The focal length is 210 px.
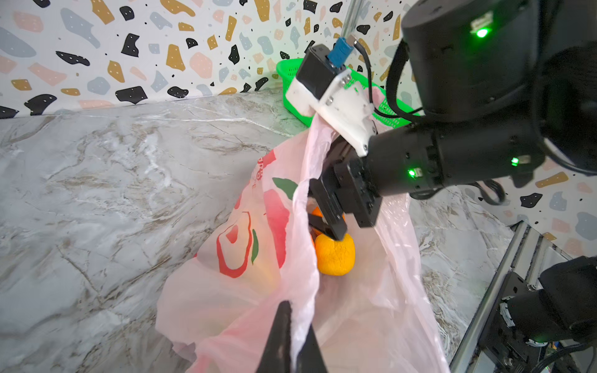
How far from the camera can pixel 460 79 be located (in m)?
0.114

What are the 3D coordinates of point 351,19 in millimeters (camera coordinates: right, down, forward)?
(175, -518, 724)

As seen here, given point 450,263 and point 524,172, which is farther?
point 450,263

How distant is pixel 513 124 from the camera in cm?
12.7

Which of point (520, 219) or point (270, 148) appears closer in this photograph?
point (270, 148)

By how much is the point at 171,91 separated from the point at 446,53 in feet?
1.991

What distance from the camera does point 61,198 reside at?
0.303 metres

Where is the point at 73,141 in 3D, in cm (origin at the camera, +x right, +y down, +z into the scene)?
(-40.4, -7.7, 37.3)

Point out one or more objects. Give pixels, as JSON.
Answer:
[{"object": "orange", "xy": [334, 256]}]

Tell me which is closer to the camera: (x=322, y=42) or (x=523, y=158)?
(x=523, y=158)

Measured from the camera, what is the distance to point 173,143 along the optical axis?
42.8 cm

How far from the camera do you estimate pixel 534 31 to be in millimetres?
102

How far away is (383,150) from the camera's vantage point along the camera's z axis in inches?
7.07

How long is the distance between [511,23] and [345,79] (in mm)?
102

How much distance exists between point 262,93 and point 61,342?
623mm

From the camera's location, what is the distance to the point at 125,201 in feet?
1.068

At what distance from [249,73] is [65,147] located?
45.8 cm

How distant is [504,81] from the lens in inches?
4.37
